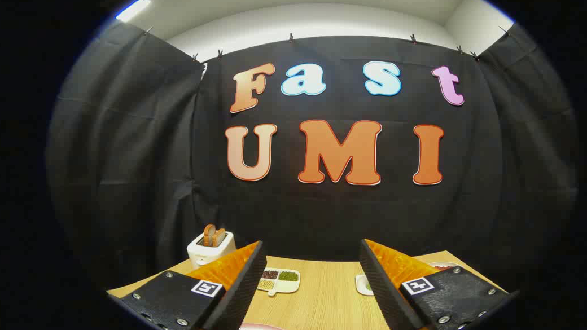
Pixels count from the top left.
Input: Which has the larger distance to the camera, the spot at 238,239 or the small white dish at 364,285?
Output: I'd go with the spot at 238,239.
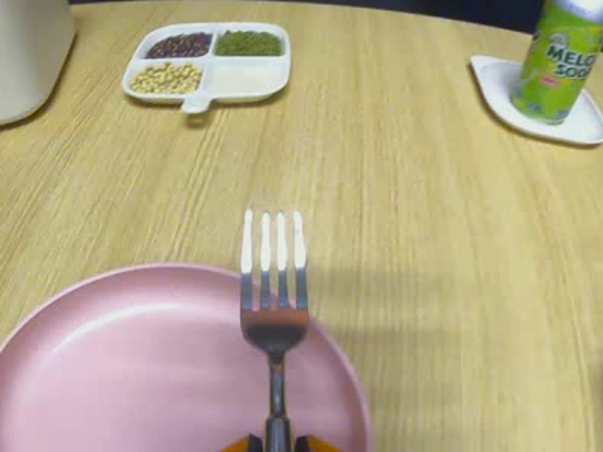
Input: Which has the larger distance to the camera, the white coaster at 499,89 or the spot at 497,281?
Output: I'd go with the white coaster at 499,89.
